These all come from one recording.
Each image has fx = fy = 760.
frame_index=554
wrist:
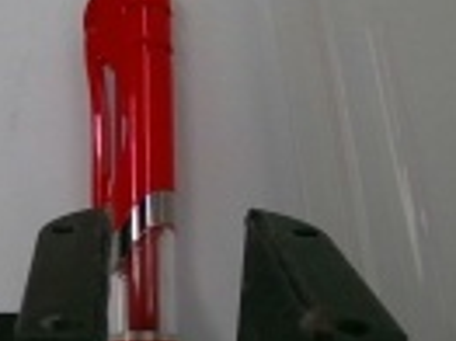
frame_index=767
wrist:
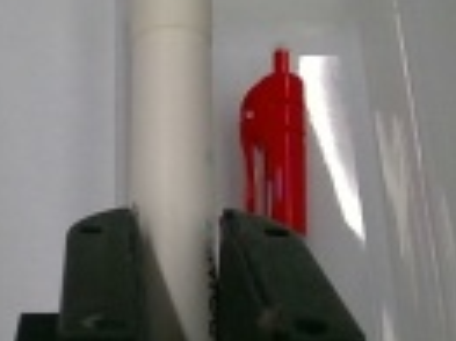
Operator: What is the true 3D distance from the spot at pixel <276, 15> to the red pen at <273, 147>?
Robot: 4.7 centimetres
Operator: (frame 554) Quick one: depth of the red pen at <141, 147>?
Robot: 12.7 centimetres
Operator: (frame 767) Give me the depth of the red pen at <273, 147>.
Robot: 19.1 centimetres
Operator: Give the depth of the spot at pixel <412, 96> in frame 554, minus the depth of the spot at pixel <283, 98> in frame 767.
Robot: -4.8 centimetres
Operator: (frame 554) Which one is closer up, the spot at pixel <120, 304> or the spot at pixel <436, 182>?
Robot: the spot at pixel <120, 304>
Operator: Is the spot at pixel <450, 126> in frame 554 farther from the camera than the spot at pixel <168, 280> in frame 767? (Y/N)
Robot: Y
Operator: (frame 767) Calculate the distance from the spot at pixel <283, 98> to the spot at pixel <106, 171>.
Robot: 4.8 centimetres
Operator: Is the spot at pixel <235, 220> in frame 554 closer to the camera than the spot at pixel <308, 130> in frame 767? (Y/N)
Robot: Y
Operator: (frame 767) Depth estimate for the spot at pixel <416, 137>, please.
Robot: 21.0 centimetres
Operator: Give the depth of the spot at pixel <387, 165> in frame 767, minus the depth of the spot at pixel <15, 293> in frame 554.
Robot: 7.8 centimetres
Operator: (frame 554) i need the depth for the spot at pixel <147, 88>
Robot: 13.1 centimetres
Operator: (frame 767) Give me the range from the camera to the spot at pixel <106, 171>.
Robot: 19.2 centimetres
